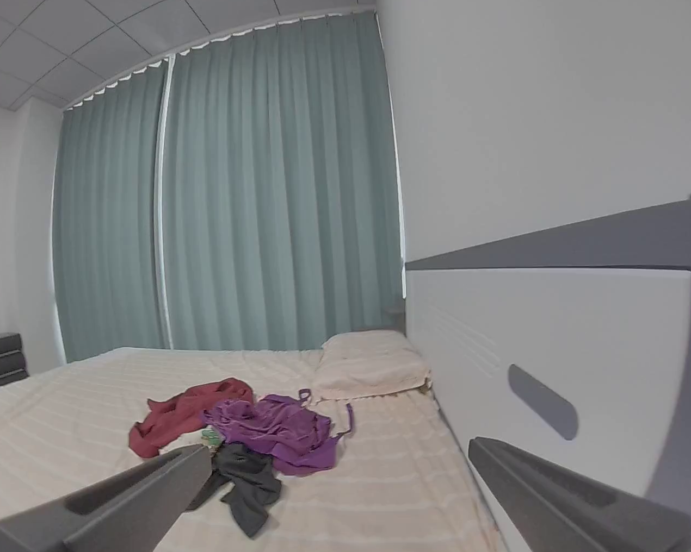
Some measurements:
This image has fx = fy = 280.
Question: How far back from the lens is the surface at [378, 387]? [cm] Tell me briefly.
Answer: The z-distance from the camera to the surface at [378, 387] is 88.6 cm.

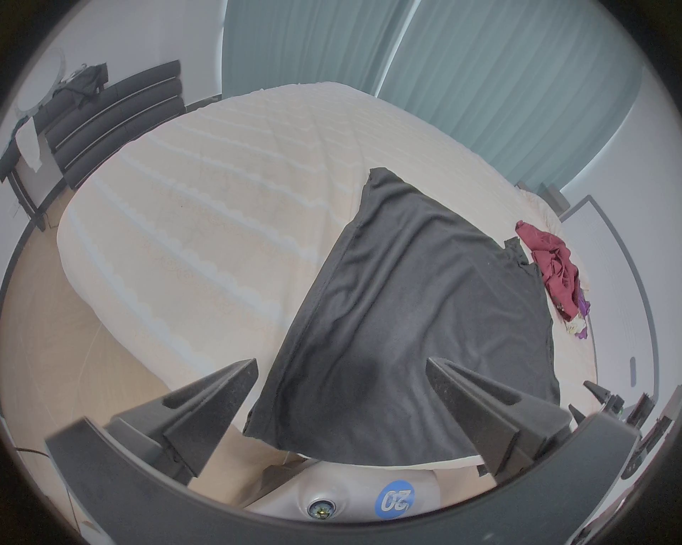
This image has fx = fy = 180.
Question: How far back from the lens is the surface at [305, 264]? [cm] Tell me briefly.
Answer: The z-distance from the camera to the surface at [305, 264] is 20.0 cm.

